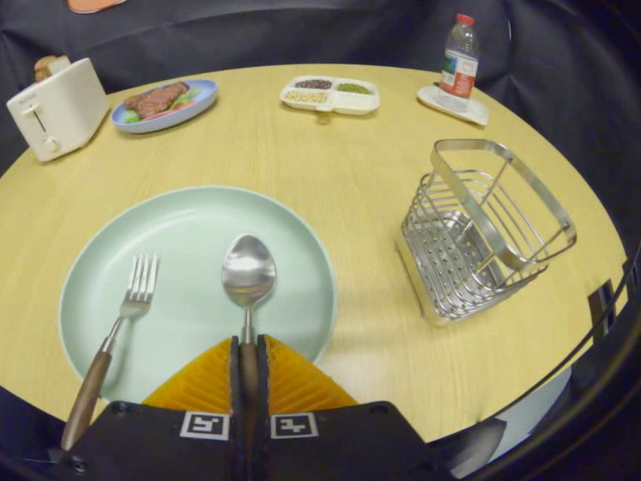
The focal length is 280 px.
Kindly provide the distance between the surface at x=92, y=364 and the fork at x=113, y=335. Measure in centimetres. 3.2
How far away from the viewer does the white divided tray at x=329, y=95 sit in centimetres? 38.5
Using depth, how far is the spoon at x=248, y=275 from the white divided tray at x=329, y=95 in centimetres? 36.1
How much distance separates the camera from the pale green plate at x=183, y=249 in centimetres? 19.9
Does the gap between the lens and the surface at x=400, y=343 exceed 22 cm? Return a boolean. false
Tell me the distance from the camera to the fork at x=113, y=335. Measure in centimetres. 13.5
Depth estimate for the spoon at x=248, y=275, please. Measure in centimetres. 17.8
